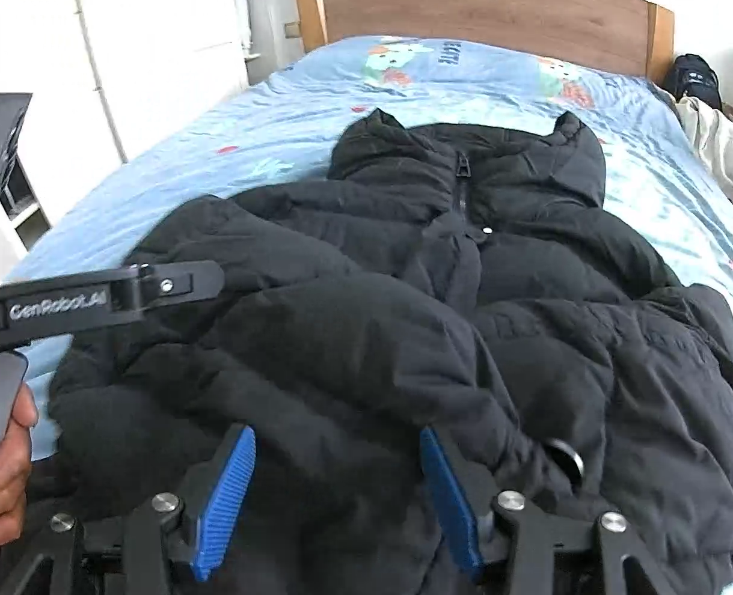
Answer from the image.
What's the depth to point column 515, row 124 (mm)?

I'd estimate 660 millimeters.

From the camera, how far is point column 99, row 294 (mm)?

106 millimeters from the camera.

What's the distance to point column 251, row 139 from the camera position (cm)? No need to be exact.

Looks like 66 centimeters.

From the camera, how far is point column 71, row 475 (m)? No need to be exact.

Its depth is about 0.15 meters.

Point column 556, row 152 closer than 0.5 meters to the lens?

yes

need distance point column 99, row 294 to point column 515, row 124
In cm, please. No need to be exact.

I get 77 centimeters.

